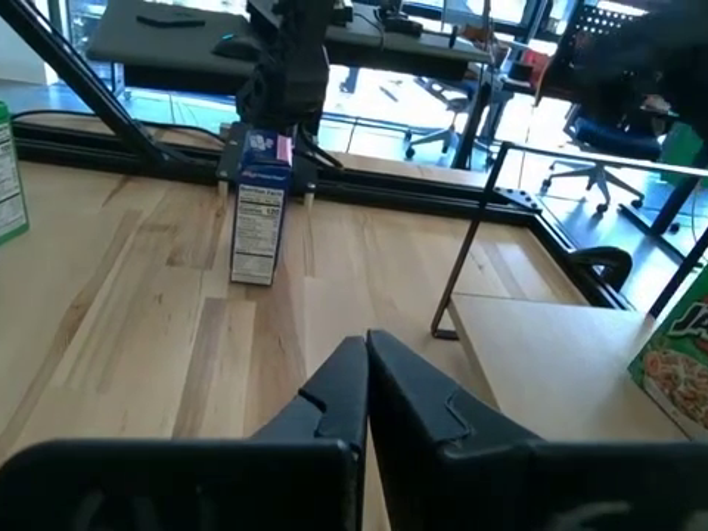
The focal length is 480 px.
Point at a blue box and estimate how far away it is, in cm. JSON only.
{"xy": [263, 176], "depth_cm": 38.2}
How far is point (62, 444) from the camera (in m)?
0.036
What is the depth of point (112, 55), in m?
0.817
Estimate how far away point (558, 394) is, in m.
0.329
